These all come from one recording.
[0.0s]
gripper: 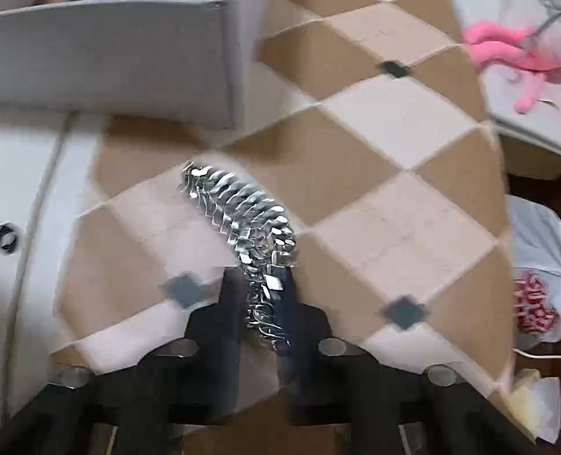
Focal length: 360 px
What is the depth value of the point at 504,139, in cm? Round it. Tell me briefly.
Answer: The depth is 49 centimeters.
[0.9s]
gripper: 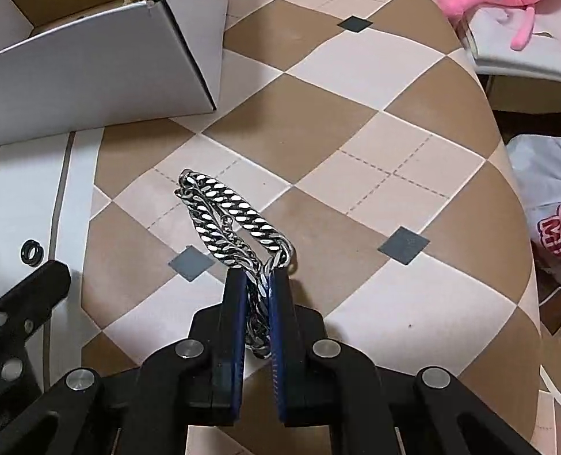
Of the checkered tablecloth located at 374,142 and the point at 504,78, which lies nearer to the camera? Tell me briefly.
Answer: The checkered tablecloth located at 374,142 is in front.
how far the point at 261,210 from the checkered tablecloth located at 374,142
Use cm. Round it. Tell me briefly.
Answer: approx 6 centimeters
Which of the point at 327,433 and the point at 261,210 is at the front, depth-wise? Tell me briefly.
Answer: Looks like the point at 327,433.
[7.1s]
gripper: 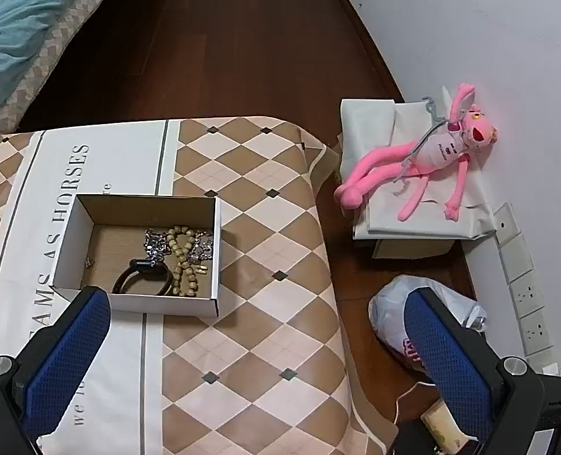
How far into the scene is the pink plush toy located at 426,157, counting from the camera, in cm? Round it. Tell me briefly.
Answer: It's roughly 83 centimeters from the lens.
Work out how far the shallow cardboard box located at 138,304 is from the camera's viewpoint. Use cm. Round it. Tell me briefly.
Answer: Depth: 35 centimeters.
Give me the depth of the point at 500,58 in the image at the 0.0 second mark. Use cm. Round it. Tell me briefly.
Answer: Around 49 centimeters.
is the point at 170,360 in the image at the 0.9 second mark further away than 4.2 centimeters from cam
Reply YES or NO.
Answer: YES
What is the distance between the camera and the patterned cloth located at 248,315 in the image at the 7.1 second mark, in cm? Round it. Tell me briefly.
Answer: The depth is 40 centimeters.
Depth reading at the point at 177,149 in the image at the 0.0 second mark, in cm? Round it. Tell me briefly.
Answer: Its depth is about 15 centimeters.
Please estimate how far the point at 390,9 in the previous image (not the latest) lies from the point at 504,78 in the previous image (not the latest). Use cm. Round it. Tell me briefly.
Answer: approx 44 centimeters
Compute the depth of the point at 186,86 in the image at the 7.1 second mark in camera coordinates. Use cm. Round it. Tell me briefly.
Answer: Looks like 124 centimeters.
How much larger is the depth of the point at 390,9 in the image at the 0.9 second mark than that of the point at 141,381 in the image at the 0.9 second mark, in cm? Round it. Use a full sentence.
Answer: The point at 390,9 in the image at the 0.9 second mark sits 10 centimeters further back.
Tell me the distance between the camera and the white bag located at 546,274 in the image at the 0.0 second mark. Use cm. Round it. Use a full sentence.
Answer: The camera is 43 centimeters from the white bag located at 546,274 in the image at the 0.0 second mark.
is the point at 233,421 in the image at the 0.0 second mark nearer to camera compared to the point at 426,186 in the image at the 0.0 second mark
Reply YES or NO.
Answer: YES
